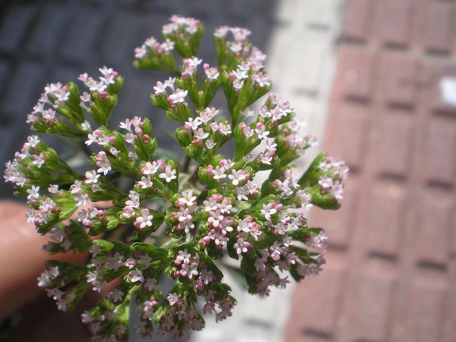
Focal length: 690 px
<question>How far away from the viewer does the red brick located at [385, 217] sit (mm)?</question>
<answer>It's 674 mm away.</answer>
